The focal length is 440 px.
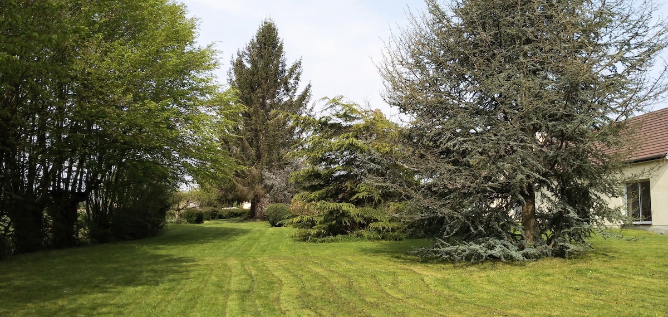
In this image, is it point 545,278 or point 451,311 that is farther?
point 545,278

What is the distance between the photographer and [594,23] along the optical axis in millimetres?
8961

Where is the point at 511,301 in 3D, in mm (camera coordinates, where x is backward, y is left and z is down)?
(-6539, -2632, 2117)

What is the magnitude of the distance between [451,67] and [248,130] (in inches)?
1160

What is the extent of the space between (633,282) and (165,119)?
15.6 meters

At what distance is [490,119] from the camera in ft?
30.6

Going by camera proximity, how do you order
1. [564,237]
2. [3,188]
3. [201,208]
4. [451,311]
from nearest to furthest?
[451,311]
[564,237]
[3,188]
[201,208]

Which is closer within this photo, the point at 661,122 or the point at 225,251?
the point at 225,251

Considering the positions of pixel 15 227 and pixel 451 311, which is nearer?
pixel 451 311

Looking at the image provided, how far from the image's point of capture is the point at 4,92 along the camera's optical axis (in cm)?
1228

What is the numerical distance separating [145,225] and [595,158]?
59.6ft

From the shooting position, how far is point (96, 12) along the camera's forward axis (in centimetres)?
1173

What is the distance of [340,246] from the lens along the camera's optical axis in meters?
15.5

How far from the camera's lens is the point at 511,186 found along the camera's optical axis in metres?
9.31

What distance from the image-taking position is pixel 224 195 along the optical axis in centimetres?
3791

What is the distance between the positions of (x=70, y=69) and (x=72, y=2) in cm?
181

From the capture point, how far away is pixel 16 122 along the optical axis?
1182 cm

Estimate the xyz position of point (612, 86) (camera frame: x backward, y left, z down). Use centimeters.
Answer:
(-875, -551, -142)

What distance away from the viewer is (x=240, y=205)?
4909 cm

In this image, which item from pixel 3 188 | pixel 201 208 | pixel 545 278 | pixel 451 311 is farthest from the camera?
pixel 201 208

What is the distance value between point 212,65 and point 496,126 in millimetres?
15392

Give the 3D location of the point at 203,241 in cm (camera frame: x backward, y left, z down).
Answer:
(-1827, 540, 343)

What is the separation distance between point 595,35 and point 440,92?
3279 mm
